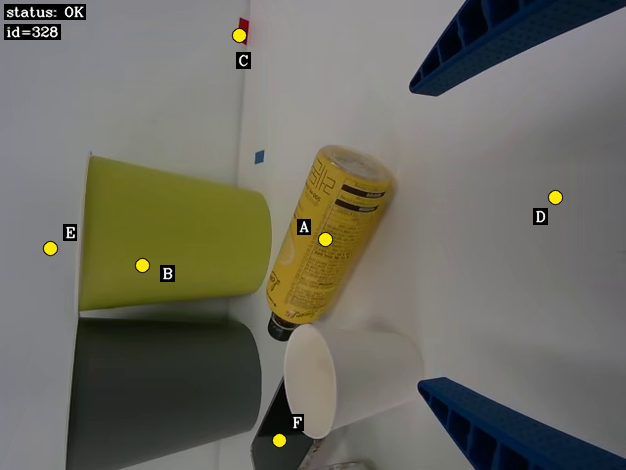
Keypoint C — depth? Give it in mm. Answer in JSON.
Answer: {"result_mm": 686}
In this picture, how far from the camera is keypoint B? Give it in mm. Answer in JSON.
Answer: {"result_mm": 443}
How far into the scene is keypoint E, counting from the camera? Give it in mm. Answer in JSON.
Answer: {"result_mm": 537}
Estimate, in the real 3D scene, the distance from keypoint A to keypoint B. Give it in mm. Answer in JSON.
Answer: {"result_mm": 248}
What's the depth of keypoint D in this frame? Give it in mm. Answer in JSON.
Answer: {"result_mm": 206}
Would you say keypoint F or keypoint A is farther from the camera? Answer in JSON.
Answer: {"result": "keypoint F"}
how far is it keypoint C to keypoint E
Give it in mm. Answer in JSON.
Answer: {"result_mm": 470}
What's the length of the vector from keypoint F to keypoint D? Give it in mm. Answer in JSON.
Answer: {"result_mm": 344}
